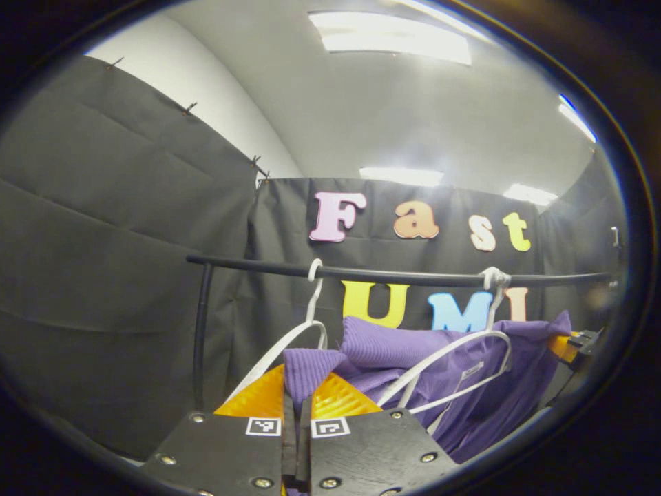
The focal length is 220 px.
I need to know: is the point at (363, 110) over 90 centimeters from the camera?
yep
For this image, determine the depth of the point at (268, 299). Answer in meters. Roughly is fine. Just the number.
0.91
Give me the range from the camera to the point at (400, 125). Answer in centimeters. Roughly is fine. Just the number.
195
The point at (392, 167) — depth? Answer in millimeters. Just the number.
2845
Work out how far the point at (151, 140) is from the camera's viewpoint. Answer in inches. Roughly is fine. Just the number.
21
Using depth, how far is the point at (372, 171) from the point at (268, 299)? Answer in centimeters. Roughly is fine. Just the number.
269
